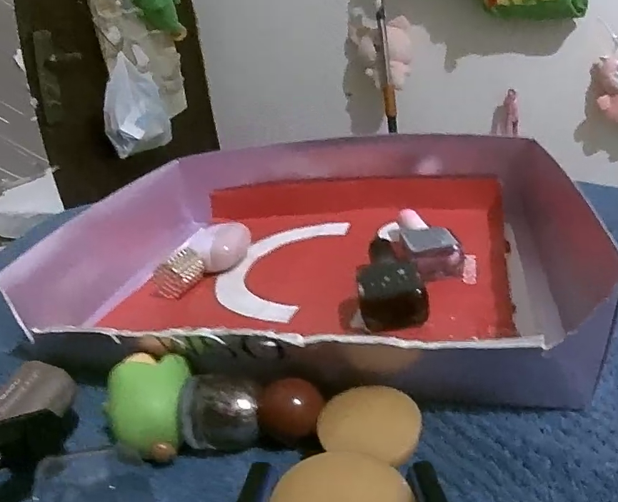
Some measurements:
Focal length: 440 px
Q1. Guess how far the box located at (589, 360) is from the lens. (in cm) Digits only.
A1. 13.6

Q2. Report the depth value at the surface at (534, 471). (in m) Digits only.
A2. 0.128

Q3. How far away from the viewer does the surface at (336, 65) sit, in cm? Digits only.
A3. 142.5

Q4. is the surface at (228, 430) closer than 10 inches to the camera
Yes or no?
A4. Yes

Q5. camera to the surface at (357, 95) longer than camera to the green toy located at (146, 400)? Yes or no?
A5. Yes

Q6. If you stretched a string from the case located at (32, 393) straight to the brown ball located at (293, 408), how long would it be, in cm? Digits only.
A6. 12.2

